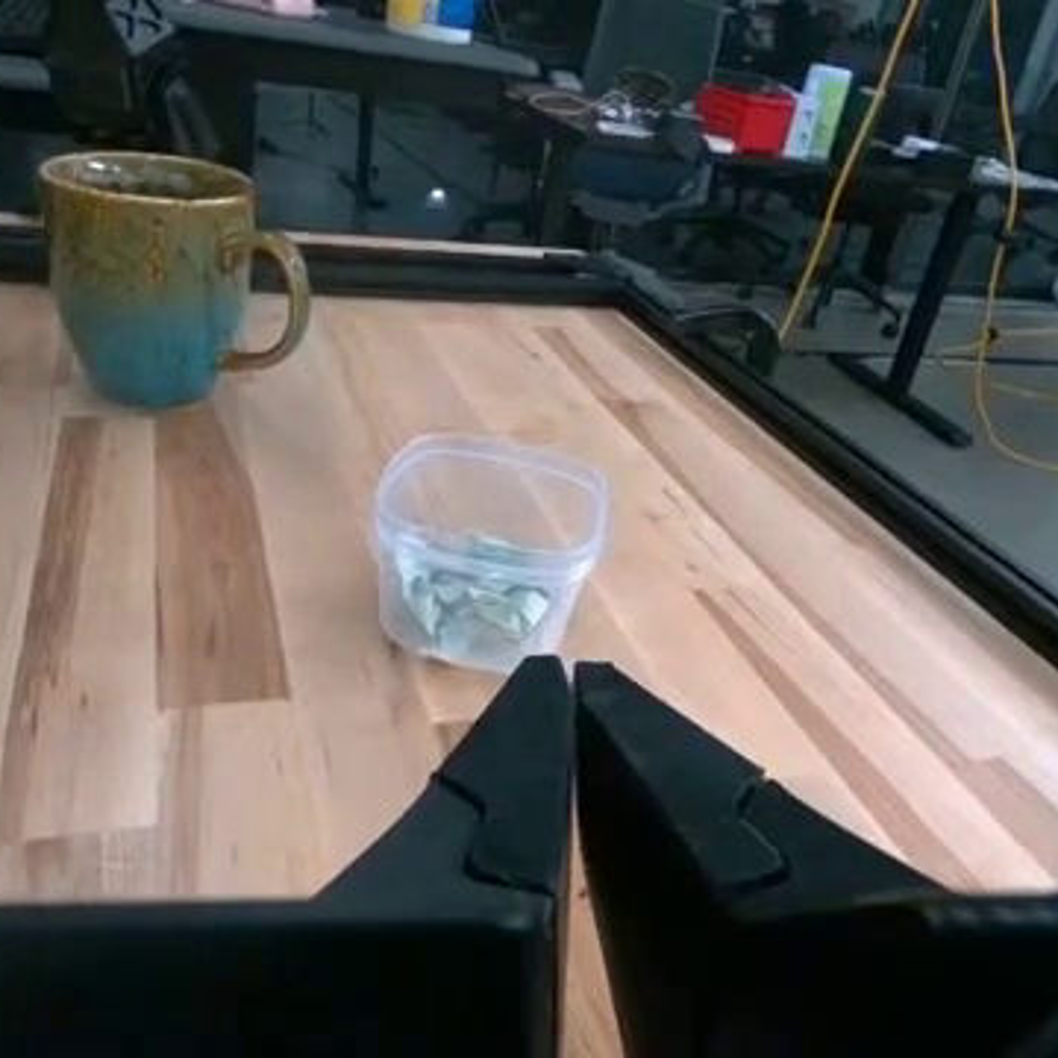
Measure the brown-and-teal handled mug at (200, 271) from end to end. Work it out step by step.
Real span: about 12.3 cm
Edges: (51, 287), (299, 261)
Span in pixels = sqrt((299 - 51)^2 + (287 - 261)^2) = 249 px
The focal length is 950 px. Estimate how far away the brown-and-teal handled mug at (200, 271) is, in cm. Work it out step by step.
Depth = focal length * real span / span in pixels = 950 * 12.3 / 249 = 46.9 cm
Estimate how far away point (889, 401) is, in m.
3.234
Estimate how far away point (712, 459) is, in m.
0.549
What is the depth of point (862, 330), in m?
3.749
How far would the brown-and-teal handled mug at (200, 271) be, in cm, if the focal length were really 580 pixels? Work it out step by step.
Depth = focal length * real span / span in pixels = 580 * 12.3 / 249 = 28.7 cm
